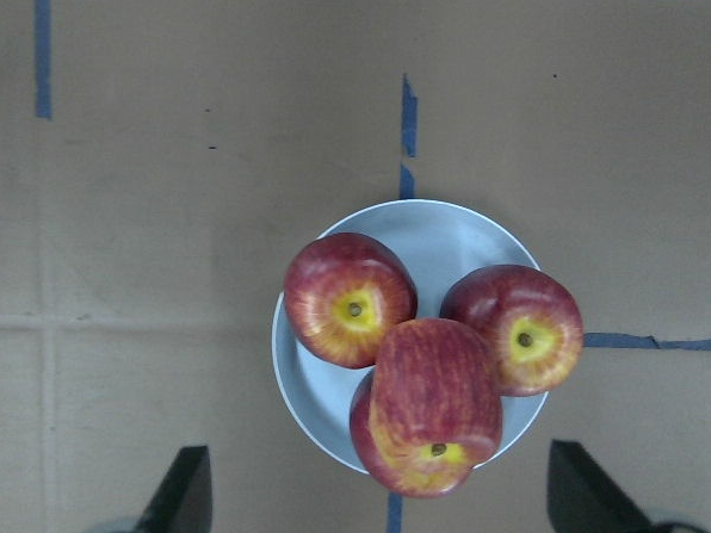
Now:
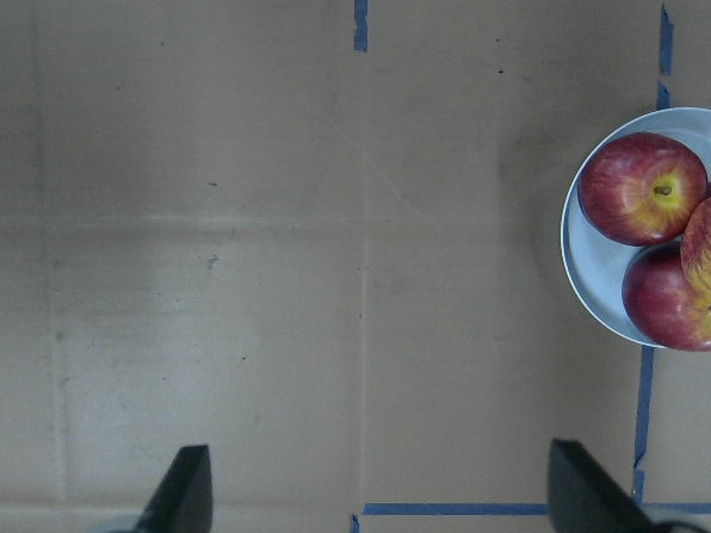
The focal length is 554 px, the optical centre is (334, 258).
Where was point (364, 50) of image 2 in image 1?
[48, 117]
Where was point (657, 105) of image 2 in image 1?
[400, 192]
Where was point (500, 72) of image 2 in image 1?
[212, 148]
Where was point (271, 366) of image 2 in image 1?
out of view
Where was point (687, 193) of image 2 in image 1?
[383, 314]
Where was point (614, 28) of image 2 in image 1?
[348, 100]
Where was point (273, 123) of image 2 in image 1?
out of view
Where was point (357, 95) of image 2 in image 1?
[41, 170]
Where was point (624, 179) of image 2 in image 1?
[302, 296]
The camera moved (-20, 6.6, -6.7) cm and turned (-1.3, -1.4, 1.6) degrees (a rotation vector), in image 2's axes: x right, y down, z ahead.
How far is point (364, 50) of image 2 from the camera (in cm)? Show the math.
Same point in image 1: (48, 117)
Lens distortion: small
With the camera's turn undone = (48, 117) rotated by (1.3, 1.4, -1.6) degrees = (59, 113)
Parallax in x = 59 - 364 = -305 px
Pixels from centre = 59 - 334 = -275 px
Depth = (focal length · move right - pixels from centre · move ahead) / parallax = (554 · (-20) - (-275) · (-6.7)) / (-305) = (-11080 - 1842.5) / (-305) = -12922.5 / (-305) = 42.4 cm
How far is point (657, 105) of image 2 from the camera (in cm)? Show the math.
Same point in image 1: (400, 192)
Lens distortion: small
With the camera's turn undone = (400, 192) rotated by (1.3, 1.4, -1.6) degrees = (412, 177)
Parallax in x = 412 - 657 = -245 px
Pixels from centre = 412 - 334 = 78 px
Depth = (focal length · move right - pixels from centre · move ahead) / parallax = (554 · (-20) - 78 · (-6.7)) / (-245) = (-11080 - (-522.6)) / (-245) = -10557.4 / (-245) = 43.1 cm
